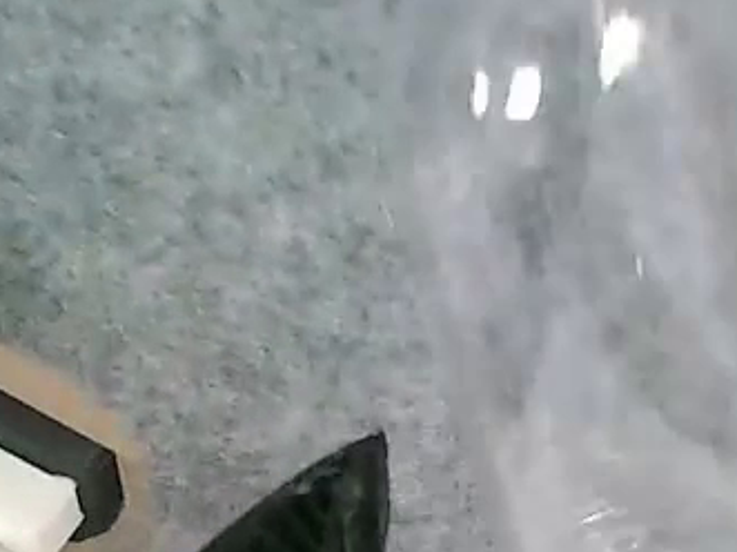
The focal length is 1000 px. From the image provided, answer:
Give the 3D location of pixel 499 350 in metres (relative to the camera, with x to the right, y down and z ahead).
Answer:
(0.020, 0.012, 0.156)

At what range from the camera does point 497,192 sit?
14.3 centimetres

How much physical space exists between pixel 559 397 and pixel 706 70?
0.057 metres

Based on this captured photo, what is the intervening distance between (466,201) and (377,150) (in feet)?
0.048

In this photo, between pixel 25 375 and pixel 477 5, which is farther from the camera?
pixel 25 375

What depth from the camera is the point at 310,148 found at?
14.7cm

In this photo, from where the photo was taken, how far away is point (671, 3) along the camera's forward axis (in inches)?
4.91

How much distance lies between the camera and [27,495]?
0.183 metres

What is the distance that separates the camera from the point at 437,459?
0.555 feet

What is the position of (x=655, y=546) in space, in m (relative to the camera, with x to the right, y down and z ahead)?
(0.049, 0.047, 0.167)

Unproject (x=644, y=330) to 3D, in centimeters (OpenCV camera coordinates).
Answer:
(4.2, 0.8, 14.8)

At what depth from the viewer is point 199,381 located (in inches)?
6.82

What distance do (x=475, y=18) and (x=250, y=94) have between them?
1.34 inches

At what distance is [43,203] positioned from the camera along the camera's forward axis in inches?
6.43

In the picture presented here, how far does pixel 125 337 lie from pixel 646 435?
0.087m

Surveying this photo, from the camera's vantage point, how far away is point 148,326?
0.558ft

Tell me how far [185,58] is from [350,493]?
0.066m

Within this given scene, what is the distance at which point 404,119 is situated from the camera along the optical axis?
14.1cm

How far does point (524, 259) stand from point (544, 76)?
0.028 m
